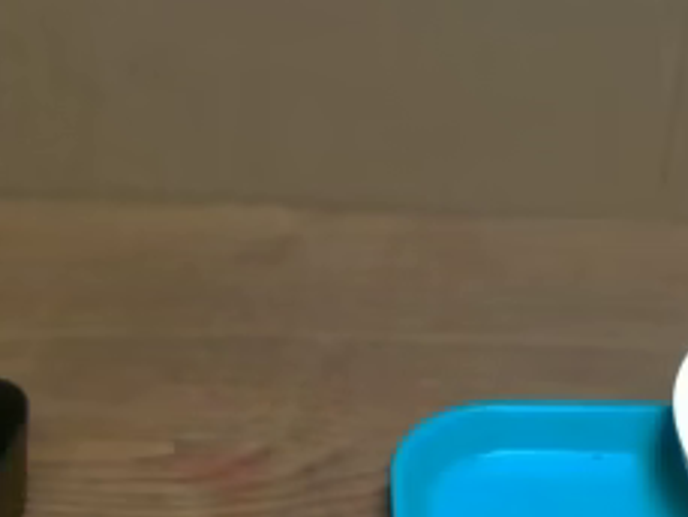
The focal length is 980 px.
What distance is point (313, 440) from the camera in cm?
40.0

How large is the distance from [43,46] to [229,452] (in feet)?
1.045

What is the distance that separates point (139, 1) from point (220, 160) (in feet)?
0.341

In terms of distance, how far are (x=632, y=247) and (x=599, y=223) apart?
3.7 cm

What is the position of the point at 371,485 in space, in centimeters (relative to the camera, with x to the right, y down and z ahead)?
(1.1, 8.8, 37.4)

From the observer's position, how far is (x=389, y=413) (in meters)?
0.416

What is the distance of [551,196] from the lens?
61.7 cm

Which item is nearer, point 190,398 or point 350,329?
point 190,398

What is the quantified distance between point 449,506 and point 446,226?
26.2cm

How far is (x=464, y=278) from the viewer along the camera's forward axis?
20.96 inches

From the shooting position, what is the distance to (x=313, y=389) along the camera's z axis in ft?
1.420

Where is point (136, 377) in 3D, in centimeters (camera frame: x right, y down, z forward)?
(-9.4, 5.4, 44.2)

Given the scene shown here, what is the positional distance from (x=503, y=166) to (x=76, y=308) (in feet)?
0.892

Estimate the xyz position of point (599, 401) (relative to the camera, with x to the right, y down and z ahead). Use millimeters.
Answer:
(113, 63, 427)

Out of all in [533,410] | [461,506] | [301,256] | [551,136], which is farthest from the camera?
[551,136]

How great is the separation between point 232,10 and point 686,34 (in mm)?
263

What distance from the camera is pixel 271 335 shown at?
0.477 meters

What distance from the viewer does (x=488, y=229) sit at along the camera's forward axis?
0.591 meters

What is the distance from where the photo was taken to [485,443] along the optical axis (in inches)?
15.35

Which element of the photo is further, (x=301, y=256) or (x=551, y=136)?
(x=551, y=136)

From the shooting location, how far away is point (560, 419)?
394 mm

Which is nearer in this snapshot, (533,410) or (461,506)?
(461,506)

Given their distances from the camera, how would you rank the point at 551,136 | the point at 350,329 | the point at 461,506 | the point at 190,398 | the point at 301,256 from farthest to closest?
the point at 551,136
the point at 301,256
the point at 350,329
the point at 190,398
the point at 461,506
